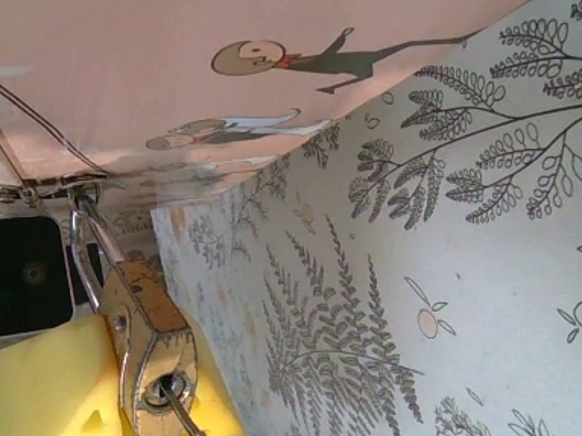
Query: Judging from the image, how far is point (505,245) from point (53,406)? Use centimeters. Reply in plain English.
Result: About 9.6 cm apart.
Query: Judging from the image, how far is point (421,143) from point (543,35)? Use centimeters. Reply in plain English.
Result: About 4.2 cm apart.
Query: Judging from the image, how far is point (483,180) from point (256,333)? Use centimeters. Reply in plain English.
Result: About 21.2 cm apart.
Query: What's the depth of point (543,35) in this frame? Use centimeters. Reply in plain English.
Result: Approximately 10.5 cm.
